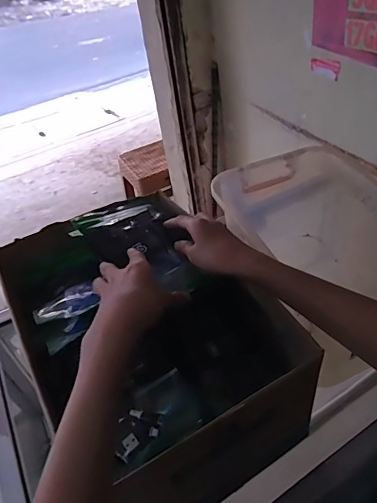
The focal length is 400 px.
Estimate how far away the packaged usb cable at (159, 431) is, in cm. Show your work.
Edges: (114, 457), (200, 403)
Physical size: about 9.5 cm
Apparent size = sqrt((200 - 114)^2 + (457 - 403)^2) = 102 px
Depth = focal length * physical size / apparent size = 400 * 9.5 / 102 = 37.3 cm
